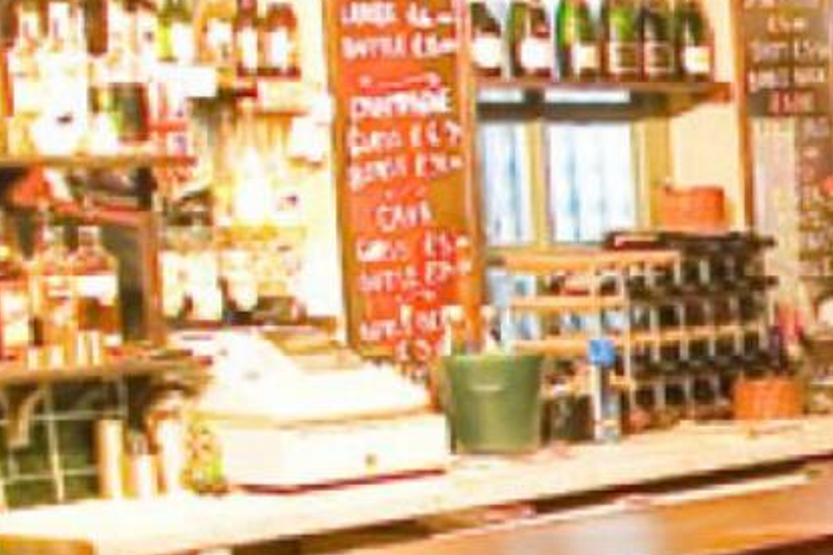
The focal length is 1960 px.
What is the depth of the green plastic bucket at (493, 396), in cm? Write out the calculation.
Edge pixels: (492, 351), (492, 455)
Real size: about 28.8 cm
Size in the image = 455 - 351 = 104 px
Depth = focal length * real size / size in the image = 1960 * 28.8 / 104 = 542.8 cm
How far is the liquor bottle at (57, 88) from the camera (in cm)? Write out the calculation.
Edge pixels: (63, 2), (59, 155)
Real size: about 36.8 cm
Size in the image = sqrt((63 - 59)^2 + (155 - 2)^2) = 153 px
Depth = focal length * real size / size in the image = 1960 * 36.8 / 153 = 471.4 cm
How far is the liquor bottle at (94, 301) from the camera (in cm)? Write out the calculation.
Edge pixels: (88, 226), (102, 358)
Real size: about 33.0 cm
Size in the image = sqrt((102 - 88)^2 + (358 - 226)^2) = 133 px
Depth = focal length * real size / size in the image = 1960 * 33.0 / 133 = 486.3 cm
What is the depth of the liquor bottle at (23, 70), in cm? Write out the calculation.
Edge pixels: (20, 4), (28, 153)
Real size: about 35.6 cm
Size in the image = sqrt((28 - 20)^2 + (153 - 4)^2) = 149 px
Depth = focal length * real size / size in the image = 1960 * 35.6 / 149 = 468.3 cm
